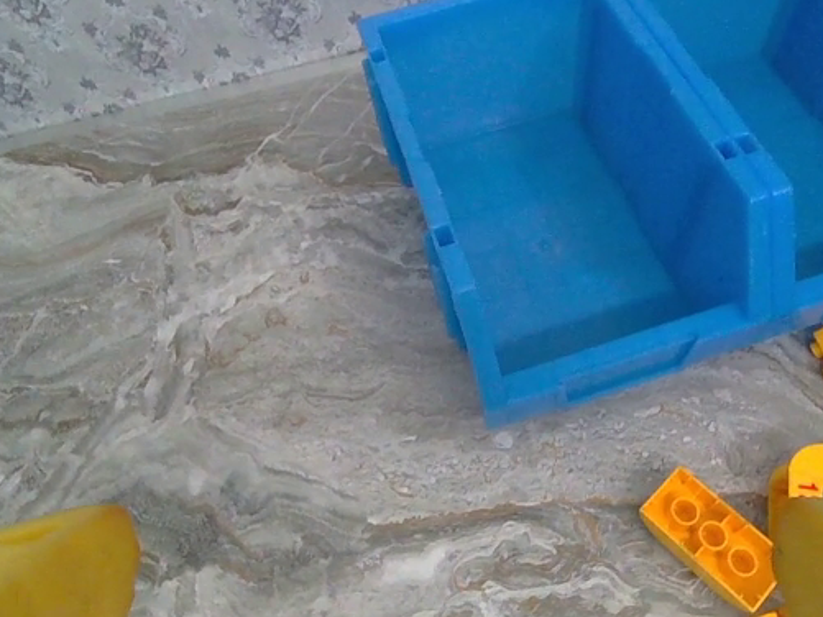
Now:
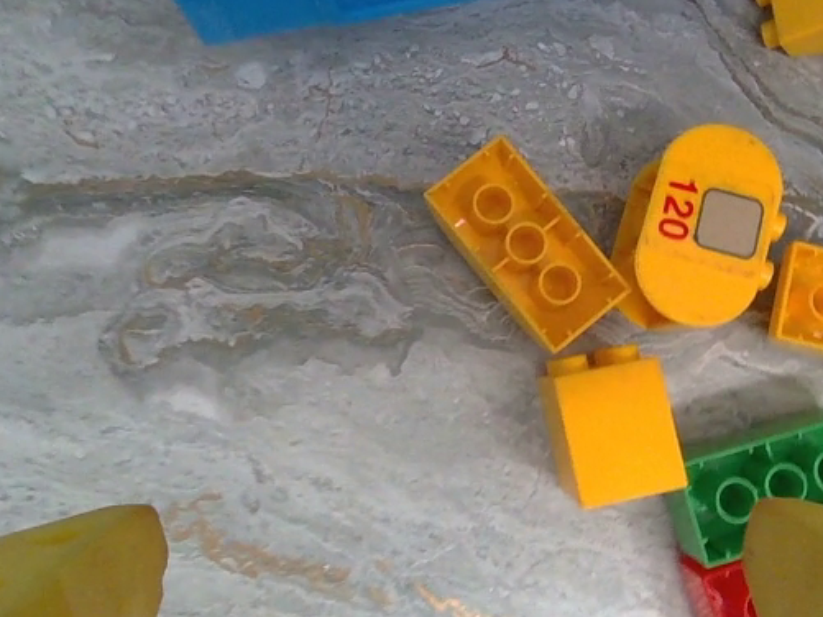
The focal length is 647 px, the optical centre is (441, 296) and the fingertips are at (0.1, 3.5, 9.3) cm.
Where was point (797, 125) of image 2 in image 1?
out of view
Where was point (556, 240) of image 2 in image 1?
[731, 531]
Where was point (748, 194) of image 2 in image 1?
out of view
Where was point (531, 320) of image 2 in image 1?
[730, 589]
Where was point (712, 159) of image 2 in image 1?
[822, 467]
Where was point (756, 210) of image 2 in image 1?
out of view
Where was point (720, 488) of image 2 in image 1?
out of view
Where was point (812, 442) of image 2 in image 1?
out of view
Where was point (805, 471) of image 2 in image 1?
out of view
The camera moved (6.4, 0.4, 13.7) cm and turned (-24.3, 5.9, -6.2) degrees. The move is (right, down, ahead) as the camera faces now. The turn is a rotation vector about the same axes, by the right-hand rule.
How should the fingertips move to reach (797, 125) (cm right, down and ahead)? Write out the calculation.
In image 1: out of view, so can't triangulate
Estimated depth ≈ 22.9 cm
Right of the camera ≈ 12.8 cm
Down from the camera ≈ -6.1 cm
From the fingertips = (right, down, depth) - fingertips = (12.8, -6.1, 22.9) - (0.1, 3.5, 9.3) = (12.7, -9.6, 13.6) cm
Between the fingers? no
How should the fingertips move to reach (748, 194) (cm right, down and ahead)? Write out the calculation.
In image 1: out of view, so can't triangulate
Estimated depth ≈ 19.3 cm
Right of the camera = (x - centre x) × depth / focal length = (748 - 441) × 19.3 / 647 = 9.2 cm
Down from the camera = (y - centre y) × depth / focal length = (194 - 296) × 19.3 / 647 = -3.0 cm
From the fingertips = (right, down, depth) - fingertips = (9.2, -3.0, 19.3) - (0.1, 3.5, 9.3) = (9.1, -6.5, 10.0) cm
Between the fingers? no
